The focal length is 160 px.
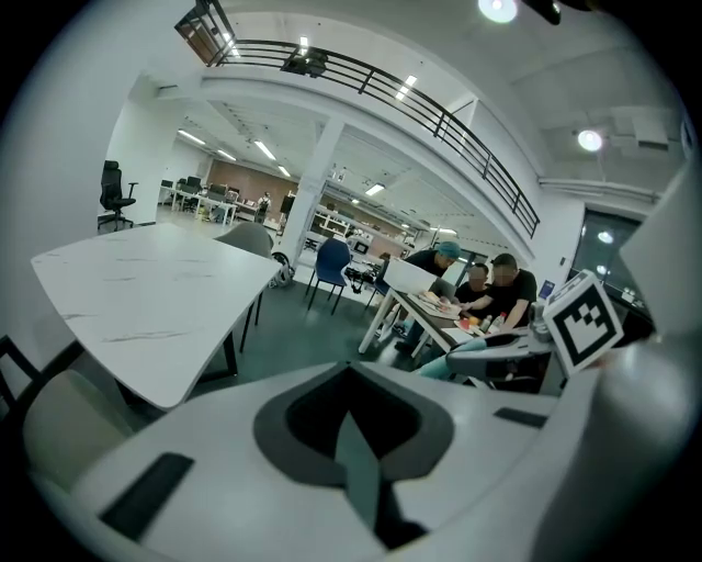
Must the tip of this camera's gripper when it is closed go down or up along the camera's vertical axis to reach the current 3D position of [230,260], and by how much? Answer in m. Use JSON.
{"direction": "up", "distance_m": 0.129}

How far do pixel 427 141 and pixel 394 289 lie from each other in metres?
2.175

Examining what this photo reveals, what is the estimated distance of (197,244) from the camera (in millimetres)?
533

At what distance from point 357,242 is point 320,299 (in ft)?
3.241

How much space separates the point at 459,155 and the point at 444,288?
264.8 cm

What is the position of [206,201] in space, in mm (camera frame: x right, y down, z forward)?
(-3912, -2164, 3407)

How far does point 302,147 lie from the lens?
3.230 metres

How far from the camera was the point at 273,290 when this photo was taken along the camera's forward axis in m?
1.899

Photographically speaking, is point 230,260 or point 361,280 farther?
point 361,280

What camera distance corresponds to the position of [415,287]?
46.76 inches

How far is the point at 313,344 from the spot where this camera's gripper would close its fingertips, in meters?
1.409

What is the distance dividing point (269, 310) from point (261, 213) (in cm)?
405.6

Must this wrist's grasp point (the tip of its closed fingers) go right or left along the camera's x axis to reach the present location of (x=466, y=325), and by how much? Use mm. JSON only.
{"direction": "right", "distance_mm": 749}

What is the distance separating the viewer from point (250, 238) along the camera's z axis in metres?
1.078

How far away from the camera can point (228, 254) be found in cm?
58.1

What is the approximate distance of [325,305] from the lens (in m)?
2.113

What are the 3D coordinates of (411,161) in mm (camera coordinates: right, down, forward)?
(898, -1745, 2041)

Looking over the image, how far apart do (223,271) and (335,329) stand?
1393mm

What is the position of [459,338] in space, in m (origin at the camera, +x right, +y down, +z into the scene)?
(0.562, 0.301, 0.745)

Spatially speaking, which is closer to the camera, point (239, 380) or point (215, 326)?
point (215, 326)

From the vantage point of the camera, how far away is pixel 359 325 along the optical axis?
2002mm

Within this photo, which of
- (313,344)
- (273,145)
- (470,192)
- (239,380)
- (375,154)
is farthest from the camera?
(273,145)

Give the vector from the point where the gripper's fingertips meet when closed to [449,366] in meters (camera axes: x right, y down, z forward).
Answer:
(0.107, 0.046, 0.055)

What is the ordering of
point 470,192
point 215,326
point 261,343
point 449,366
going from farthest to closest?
point 470,192, point 261,343, point 215,326, point 449,366

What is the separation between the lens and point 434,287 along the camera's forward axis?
4.430 ft

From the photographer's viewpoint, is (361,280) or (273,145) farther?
(273,145)

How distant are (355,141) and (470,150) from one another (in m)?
2.092
